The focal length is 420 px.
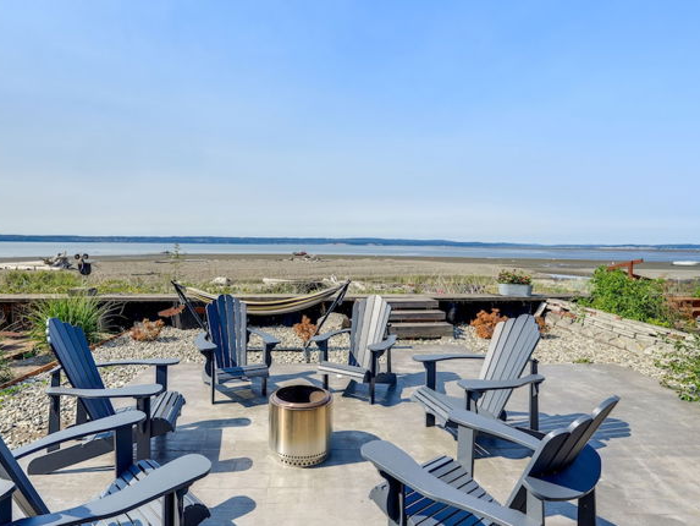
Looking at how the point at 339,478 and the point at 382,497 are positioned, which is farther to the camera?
the point at 339,478

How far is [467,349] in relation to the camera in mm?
5738

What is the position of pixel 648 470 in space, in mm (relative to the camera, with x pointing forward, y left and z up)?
(2633, -1712, -1205)

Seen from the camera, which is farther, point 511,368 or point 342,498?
point 511,368

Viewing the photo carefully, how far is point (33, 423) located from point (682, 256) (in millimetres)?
66811

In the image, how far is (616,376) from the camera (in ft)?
15.1

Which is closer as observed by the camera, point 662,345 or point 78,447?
point 78,447

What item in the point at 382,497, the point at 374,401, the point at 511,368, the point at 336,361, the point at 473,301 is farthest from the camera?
the point at 473,301

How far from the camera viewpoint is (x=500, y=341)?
301cm

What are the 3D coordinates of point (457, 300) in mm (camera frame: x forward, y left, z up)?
(7514, -1825, -652)

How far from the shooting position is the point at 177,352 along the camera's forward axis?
5.11 m

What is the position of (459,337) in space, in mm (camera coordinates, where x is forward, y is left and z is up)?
(6611, -1642, -1132)

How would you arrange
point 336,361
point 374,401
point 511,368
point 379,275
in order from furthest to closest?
point 379,275, point 336,361, point 374,401, point 511,368

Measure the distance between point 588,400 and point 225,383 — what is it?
3247mm

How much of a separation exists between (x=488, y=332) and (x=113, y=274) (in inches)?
566

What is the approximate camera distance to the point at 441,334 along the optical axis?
649 cm

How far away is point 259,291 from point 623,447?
7.61 m

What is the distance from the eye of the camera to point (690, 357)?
4.42 m

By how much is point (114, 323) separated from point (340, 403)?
4795 millimetres

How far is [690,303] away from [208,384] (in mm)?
7574

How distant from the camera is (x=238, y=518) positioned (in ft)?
6.28

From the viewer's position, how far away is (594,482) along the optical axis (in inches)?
55.8

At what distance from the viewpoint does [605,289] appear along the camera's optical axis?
7.21 m
